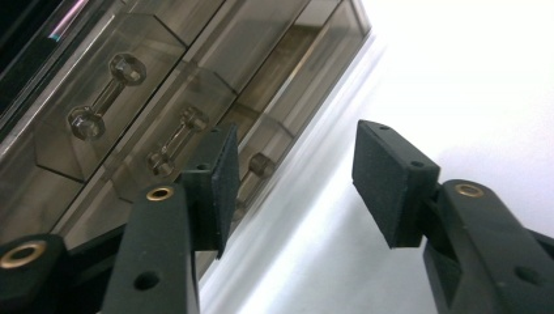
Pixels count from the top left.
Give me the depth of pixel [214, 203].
77mm
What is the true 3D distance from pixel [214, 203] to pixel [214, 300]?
95mm
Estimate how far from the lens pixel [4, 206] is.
104mm
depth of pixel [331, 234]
130mm
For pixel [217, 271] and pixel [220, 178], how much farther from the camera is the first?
74mm
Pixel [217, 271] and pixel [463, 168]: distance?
129mm
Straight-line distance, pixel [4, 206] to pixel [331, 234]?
129mm
